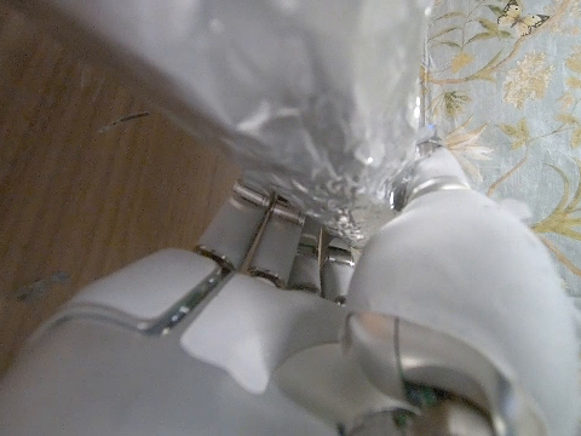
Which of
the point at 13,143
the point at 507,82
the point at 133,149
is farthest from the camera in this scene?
the point at 507,82

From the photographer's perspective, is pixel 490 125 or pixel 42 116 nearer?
pixel 42 116

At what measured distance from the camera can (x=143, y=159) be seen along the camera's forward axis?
21.2 cm

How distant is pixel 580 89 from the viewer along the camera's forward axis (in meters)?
0.389

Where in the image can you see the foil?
(299, 97)

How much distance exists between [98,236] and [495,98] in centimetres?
60.5

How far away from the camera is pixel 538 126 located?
0.412m

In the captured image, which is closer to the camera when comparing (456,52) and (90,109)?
(90,109)

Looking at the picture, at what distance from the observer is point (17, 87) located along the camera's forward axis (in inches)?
6.29

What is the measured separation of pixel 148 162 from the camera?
8.47 inches

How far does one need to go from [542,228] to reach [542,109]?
0.622ft

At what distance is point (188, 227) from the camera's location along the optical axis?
0.241m

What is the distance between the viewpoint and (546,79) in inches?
16.43

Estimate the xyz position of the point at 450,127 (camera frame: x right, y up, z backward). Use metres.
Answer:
(0.315, 0.163, -0.497)

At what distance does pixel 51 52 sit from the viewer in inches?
6.76

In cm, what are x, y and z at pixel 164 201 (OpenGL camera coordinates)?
(-9.5, 1.1, -22.4)

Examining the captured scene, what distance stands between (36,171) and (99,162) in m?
0.030

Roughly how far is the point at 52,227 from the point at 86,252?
2.1 cm
